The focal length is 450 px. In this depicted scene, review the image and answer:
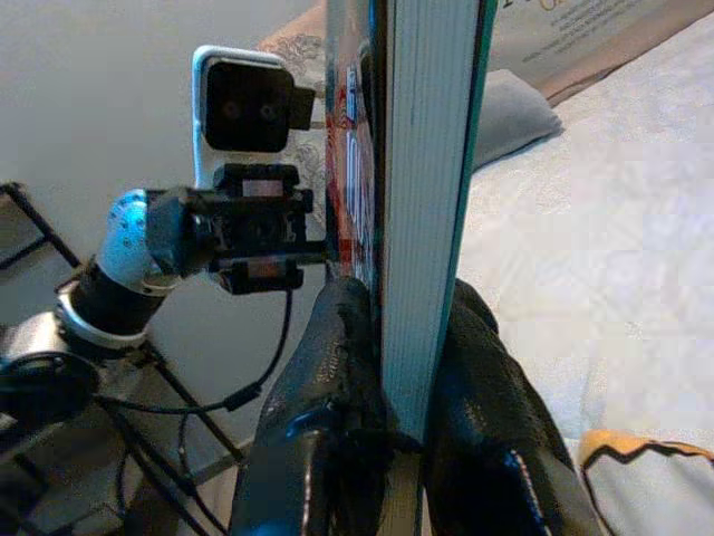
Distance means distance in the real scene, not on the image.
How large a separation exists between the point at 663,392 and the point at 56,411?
432 mm

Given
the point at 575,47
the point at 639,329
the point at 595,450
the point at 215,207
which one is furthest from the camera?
the point at 575,47

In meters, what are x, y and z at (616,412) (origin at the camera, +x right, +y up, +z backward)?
(0.190, -0.104, -0.318)

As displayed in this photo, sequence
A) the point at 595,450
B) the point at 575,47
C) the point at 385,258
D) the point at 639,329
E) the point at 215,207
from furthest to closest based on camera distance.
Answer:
the point at 575,47 > the point at 639,329 > the point at 595,450 > the point at 215,207 > the point at 385,258

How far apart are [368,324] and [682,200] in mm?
540

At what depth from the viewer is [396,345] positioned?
6.4 cm

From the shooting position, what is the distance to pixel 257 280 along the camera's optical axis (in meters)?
0.23

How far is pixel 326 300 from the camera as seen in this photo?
7.8 cm

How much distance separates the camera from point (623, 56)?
3.174ft

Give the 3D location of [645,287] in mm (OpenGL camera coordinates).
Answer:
(263, -18, -397)

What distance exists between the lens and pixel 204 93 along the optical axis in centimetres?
21.4

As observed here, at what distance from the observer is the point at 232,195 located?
0.21 meters

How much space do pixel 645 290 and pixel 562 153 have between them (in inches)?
17.38

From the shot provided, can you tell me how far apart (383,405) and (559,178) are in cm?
72.0

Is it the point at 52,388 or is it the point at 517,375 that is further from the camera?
the point at 52,388

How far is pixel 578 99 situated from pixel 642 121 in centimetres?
25.7

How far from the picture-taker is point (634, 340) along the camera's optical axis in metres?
0.36

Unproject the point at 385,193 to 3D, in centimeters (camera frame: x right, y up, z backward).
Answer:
(0.4, 1.0, -6.0)

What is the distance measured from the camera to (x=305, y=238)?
23.0cm

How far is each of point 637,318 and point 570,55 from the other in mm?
841

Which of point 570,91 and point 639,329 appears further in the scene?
point 570,91

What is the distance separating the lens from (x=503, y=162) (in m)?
0.87

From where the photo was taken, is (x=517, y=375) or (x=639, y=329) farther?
(x=639, y=329)
